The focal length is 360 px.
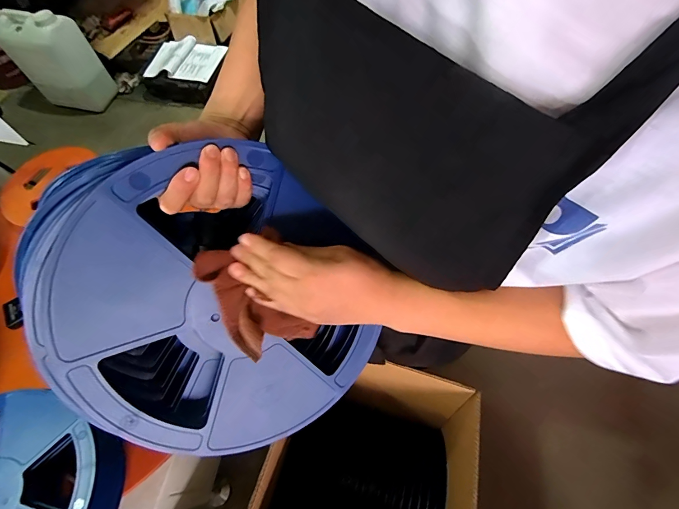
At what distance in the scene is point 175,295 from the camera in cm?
34.4

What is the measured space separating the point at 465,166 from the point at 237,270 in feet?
0.75

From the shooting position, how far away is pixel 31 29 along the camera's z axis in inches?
56.80

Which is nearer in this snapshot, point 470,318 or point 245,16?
point 470,318

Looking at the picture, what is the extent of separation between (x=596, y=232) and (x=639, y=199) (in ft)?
0.10

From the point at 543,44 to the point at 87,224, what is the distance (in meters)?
0.34

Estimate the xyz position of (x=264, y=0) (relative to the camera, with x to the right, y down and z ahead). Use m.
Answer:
(-0.051, -0.171, 0.245)

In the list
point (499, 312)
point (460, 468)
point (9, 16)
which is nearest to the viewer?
point (499, 312)

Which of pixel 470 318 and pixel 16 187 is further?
pixel 16 187

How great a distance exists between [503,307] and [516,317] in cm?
1.4

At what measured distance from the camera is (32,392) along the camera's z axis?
630 millimetres

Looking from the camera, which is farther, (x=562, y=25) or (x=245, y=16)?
(x=245, y=16)

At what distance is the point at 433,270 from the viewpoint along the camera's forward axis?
0.29 m

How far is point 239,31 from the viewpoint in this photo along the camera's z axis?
0.38 metres

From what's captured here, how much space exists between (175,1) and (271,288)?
1.94 metres

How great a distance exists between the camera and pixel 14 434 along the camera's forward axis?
1.970 feet

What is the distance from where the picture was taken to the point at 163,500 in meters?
0.73

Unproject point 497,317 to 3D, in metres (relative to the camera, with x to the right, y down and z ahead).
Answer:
(0.134, 0.054, 0.306)

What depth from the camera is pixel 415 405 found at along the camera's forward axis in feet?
2.80

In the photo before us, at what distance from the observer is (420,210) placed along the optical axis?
0.26 meters

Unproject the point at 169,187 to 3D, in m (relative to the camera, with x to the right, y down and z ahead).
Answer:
(-0.152, -0.060, 0.325)

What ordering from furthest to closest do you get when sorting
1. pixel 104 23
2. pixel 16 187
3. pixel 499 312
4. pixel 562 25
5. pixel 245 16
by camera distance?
pixel 104 23, pixel 16 187, pixel 245 16, pixel 499 312, pixel 562 25

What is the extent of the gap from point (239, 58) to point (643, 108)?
1.183 feet
